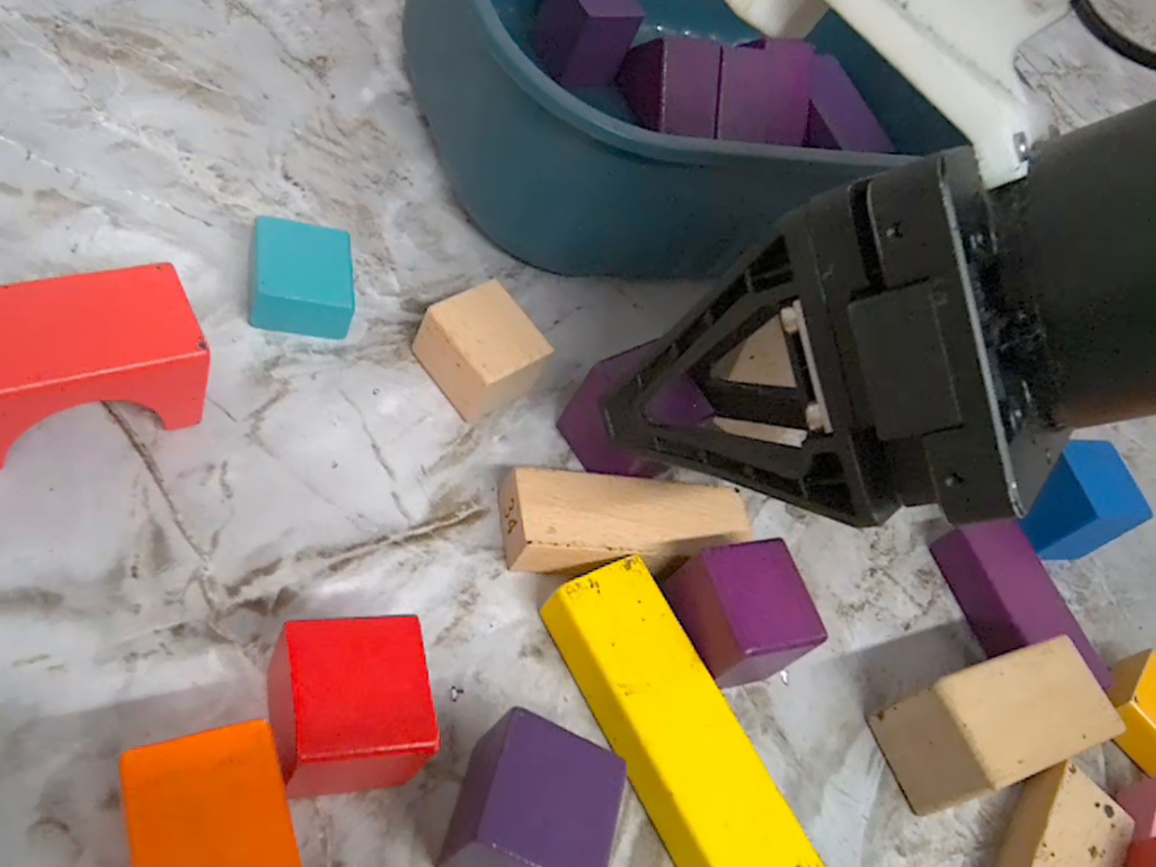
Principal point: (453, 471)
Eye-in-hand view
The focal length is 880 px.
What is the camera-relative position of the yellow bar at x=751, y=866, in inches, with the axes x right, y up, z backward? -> (2.8, -3.2, -8.1)
